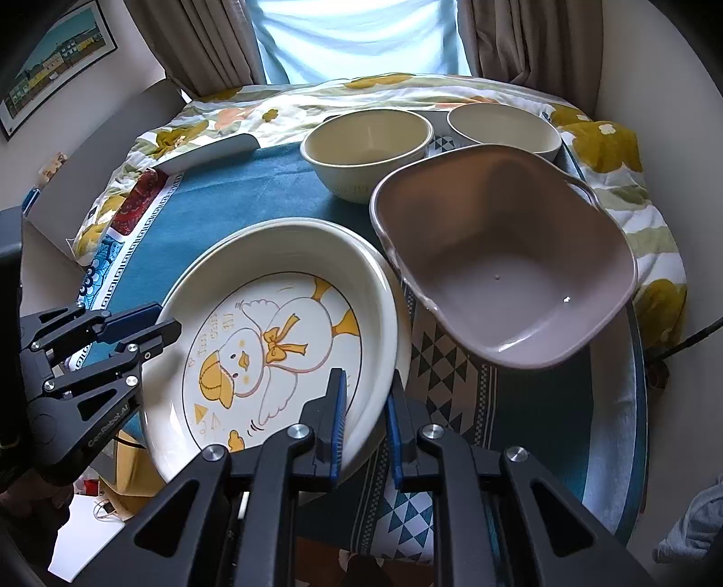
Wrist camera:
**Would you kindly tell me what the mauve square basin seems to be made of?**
Smooth, glossy plastic, it seems.

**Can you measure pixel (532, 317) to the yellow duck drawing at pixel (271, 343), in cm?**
16.5 cm

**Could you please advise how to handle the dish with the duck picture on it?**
Grip the rim gently and keep it level.

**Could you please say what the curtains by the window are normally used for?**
Blocking light and giving privacy.

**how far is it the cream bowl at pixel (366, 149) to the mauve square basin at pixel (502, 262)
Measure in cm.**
17.0 cm

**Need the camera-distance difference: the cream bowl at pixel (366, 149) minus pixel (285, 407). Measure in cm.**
11.4 cm

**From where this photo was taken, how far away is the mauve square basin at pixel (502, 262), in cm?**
18.3 cm

